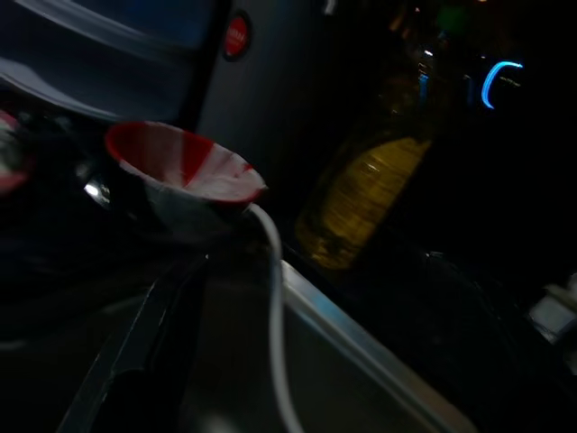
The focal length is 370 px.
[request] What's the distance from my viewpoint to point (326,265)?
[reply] 38.3 centimeters.
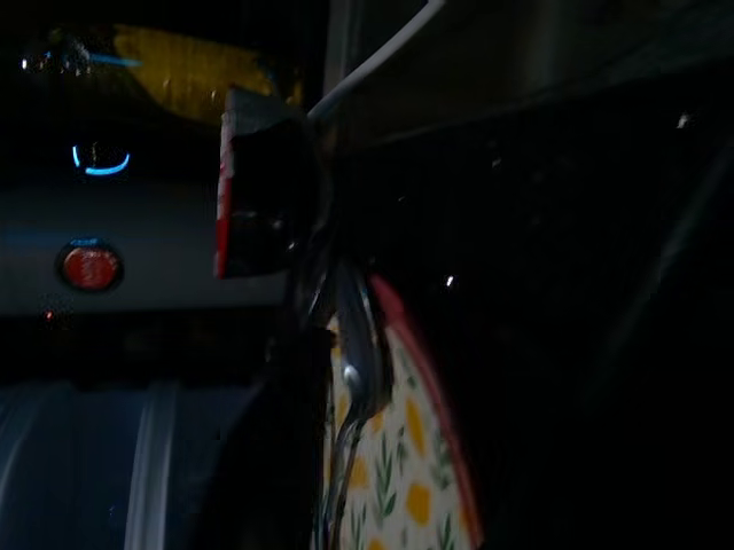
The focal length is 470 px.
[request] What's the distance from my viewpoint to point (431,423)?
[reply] 11.7 centimeters.
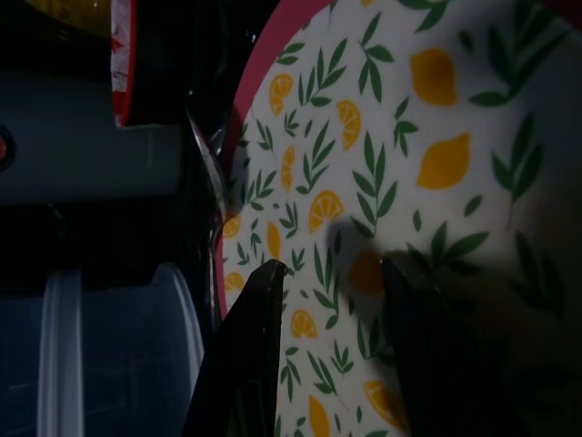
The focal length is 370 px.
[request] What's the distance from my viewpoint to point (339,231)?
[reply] 13.4 centimeters.
